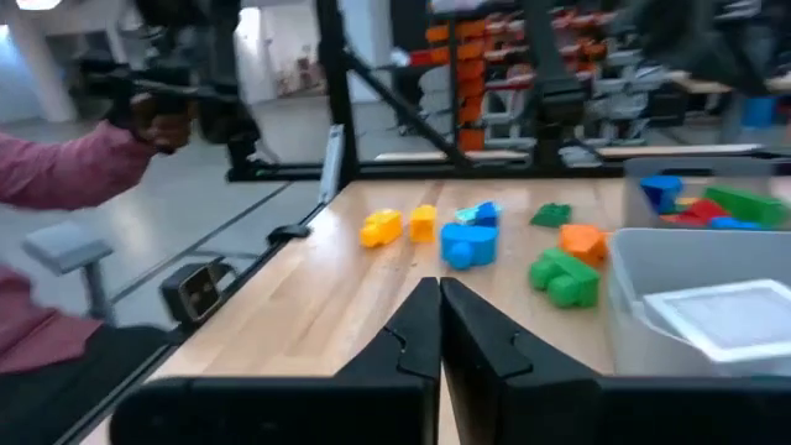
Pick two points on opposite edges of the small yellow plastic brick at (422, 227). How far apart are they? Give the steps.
Real size ≈ 5.0 cm
Endpoints: (422, 205), (422, 241)
Size in pixels = 241 − 205 = 36 px
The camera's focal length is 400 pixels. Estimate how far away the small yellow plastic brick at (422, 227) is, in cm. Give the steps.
Depth = focal length × real size ÷ size in pixels = 400 × 5.0 ÷ 36 = 55.6 cm
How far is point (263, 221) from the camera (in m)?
2.831
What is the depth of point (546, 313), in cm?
36.9
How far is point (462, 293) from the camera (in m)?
0.093
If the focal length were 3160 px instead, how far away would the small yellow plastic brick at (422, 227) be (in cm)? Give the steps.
Depth = focal length × real size ÷ size in pixels = 3160 × 5.0 ÷ 36 = 438.9 cm
